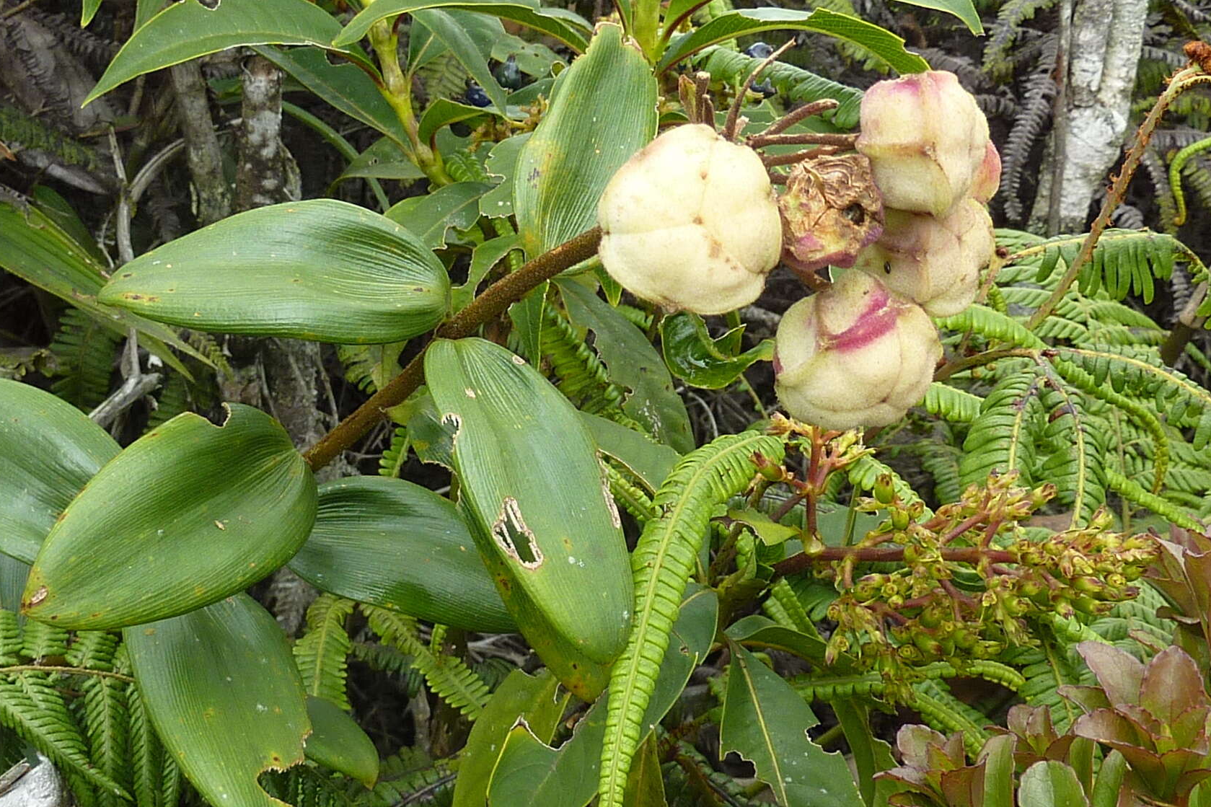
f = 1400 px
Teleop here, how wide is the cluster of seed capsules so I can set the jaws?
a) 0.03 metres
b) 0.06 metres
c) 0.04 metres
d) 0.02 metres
b
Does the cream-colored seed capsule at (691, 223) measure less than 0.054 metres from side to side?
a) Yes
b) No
a
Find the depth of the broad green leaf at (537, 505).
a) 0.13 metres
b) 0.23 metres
b
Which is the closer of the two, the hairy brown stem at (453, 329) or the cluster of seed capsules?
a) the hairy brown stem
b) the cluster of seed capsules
b
